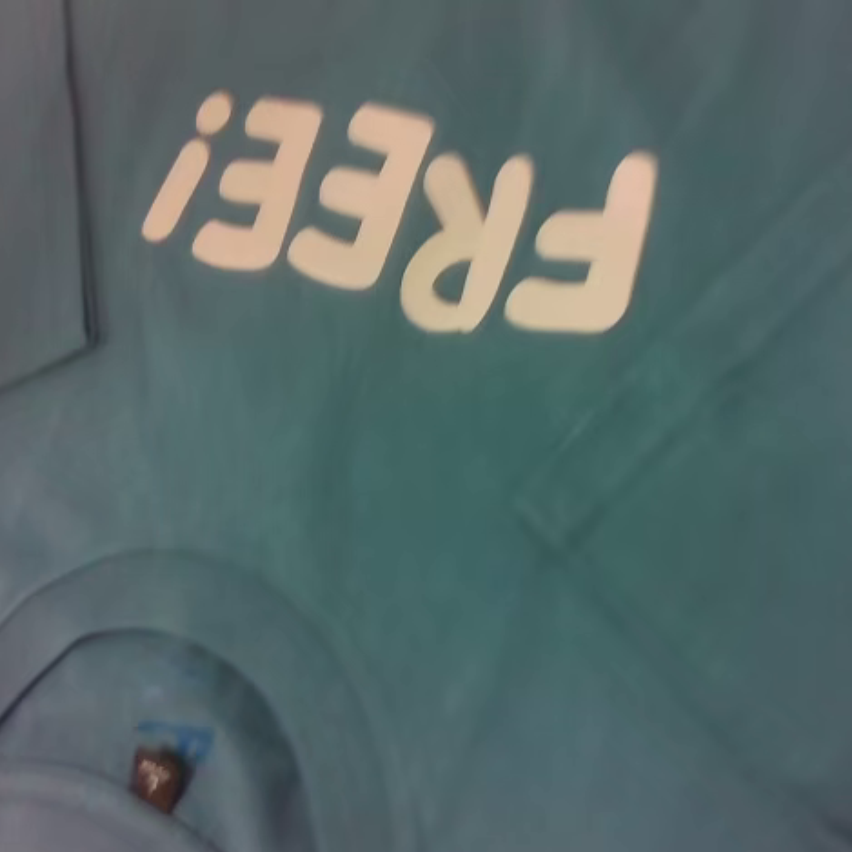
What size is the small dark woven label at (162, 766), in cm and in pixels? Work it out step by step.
Physical size ≈ 1.7 cm
Endpoints: (145, 801), (172, 747)
Apparent size = √((172 - 145)² + (801 - 747)²) = 60 px
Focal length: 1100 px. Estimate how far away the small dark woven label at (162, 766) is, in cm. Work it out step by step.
Depth = focal length · physical size / apparent size = 1100 · 1.7 / 60 = 31.2 cm
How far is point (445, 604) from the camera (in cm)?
28.9
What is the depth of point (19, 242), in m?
0.396
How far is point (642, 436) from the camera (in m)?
0.276
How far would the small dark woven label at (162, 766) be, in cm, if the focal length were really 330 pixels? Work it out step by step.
Depth = focal length · physical size / apparent size = 330 · 1.7 / 60 = 9.3 cm
